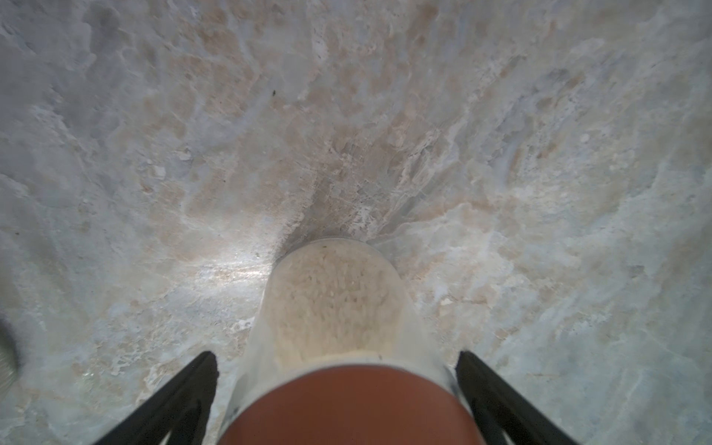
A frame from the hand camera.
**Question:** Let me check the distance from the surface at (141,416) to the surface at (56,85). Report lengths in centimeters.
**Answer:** 14.6 cm.

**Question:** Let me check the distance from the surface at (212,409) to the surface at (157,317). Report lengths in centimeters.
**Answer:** 8.5 cm.

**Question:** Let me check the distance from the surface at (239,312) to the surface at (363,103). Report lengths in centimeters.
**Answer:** 14.3 cm.

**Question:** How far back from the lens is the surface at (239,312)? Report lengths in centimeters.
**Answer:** 16.5 cm.

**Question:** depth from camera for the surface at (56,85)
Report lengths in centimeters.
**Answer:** 11.8 cm.

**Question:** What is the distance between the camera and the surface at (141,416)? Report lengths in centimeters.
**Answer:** 6.4 cm.

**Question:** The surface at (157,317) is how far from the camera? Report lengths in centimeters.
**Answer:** 16.2 cm.

